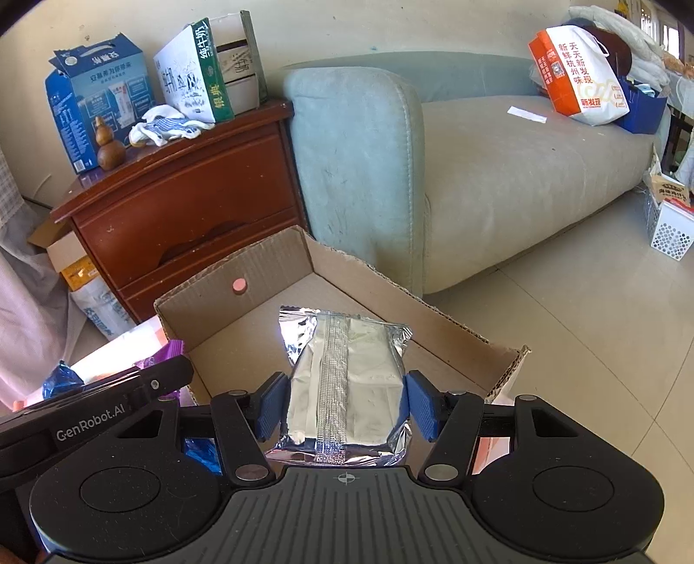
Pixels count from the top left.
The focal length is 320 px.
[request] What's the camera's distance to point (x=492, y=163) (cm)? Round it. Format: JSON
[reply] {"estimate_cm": 49}
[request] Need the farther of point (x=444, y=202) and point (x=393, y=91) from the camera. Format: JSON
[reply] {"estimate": "point (x=444, y=202)"}
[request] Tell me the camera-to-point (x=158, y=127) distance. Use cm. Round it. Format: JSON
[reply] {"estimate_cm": 45}
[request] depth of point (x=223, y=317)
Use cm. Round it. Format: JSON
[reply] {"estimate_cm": 35}
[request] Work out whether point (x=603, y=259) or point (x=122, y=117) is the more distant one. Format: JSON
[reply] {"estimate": "point (x=603, y=259)"}
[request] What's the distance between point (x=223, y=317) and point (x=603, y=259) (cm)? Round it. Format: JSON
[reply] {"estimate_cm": 108}
